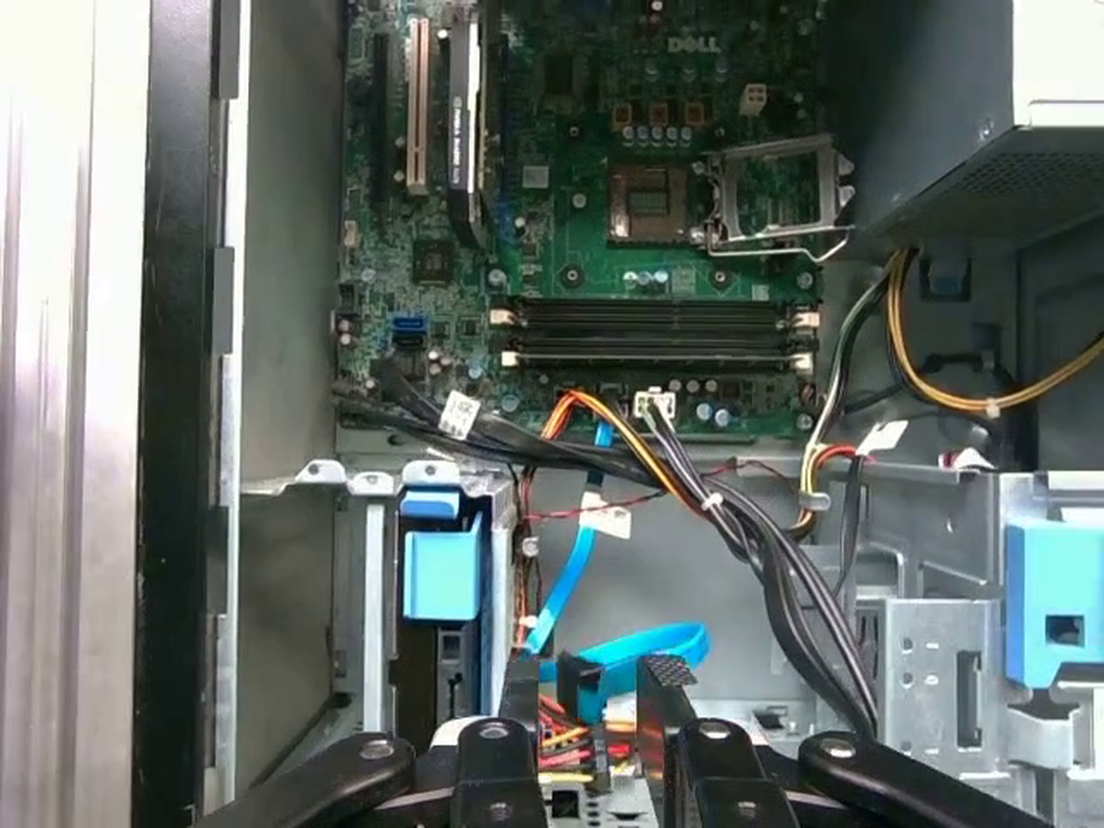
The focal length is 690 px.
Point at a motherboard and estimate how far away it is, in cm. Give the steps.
Location: (595, 197)
Edge pixels: (345, 200), (836, 222)
Size in pixels = √((836 - 345)² + (222 - 200)²) = 491 px
True size ≈ 24.3 cm
Depth = focal length × true size / size in pixels = 690 × 24.3 / 491 = 34.1 cm
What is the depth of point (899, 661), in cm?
19.9
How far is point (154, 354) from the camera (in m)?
0.194
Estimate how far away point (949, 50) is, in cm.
24.1
